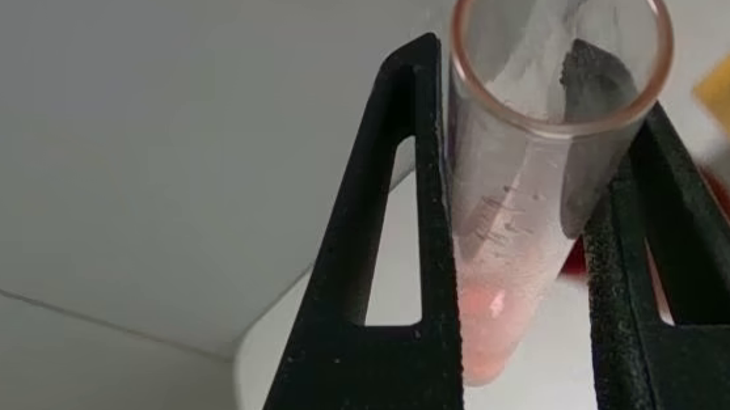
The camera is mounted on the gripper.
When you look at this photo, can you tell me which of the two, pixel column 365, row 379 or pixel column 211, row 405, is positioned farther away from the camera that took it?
Pixel column 211, row 405.
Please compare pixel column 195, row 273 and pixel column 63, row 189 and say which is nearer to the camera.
Pixel column 63, row 189.
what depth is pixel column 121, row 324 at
658 mm.
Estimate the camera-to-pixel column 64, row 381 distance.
688 mm.
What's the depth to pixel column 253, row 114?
548 mm.
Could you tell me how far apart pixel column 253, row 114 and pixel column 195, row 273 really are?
150 mm.
